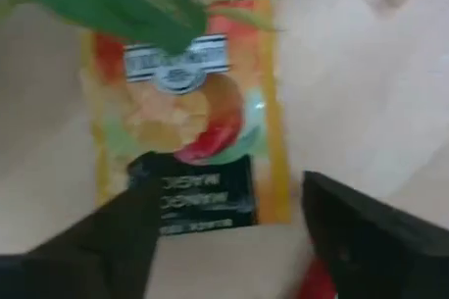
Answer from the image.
Figure out the three-component gripper-frame offset to the orange-yellow tea sachet at (181,132). Measure in centimetres.
Answer: left by 1.6 centimeters, up by 1.7 centimeters, forward by 0.3 centimeters
